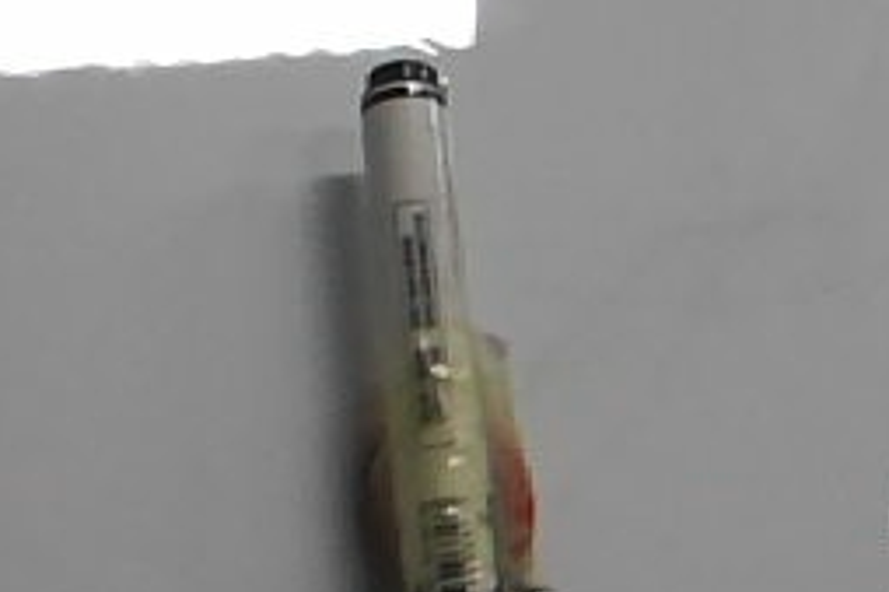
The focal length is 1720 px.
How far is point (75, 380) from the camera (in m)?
0.271
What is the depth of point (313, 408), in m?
0.285
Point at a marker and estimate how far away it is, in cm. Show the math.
Location: (446, 509)
Edges: (386, 450), (491, 438)
Size in the image = sqrt((491 - 386)^2 + (450 - 438)^2) = 106 px
Actual size: about 1.7 cm
Depth = focal length * actual size / size in the image = 1720 * 1.7 / 106 = 27.6 cm
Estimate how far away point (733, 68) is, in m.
0.350
